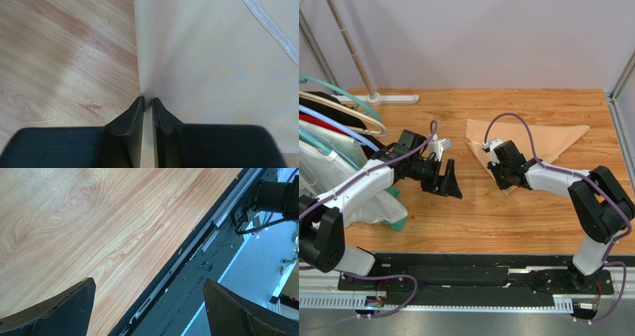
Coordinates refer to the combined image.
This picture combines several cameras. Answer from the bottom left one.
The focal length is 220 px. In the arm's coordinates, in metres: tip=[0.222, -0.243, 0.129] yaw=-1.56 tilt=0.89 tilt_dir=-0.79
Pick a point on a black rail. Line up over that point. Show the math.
Black rail: at (195, 265)
Spot straight below the gripper: (72, 248)
Error right in the picture: about 0.225 m
Error up in the picture: about -0.072 m
Picture right, in the arm's axes = (cos(yaw), sin(yaw)) = (cos(-1.56), sin(-1.56)) = (0.011, -1.000)
Picture up, in the arm's axes = (-sin(yaw), cos(yaw)) = (1.000, 0.011)
Move = error right * picture right + error up * picture up = 0.225 * (0.011, -1.000) + (-0.072) * (1.000, 0.011) = (-0.070, -0.226) m
Goal = tip + move = (0.222, -0.243) + (-0.070, -0.226) = (0.152, -0.469) m
Length of the move = sqrt((-0.070)^2 + (-0.226)^2) = 0.237 m
Lined up to begin with (within 0.02 m)? 0.237 >= 0.02, so no
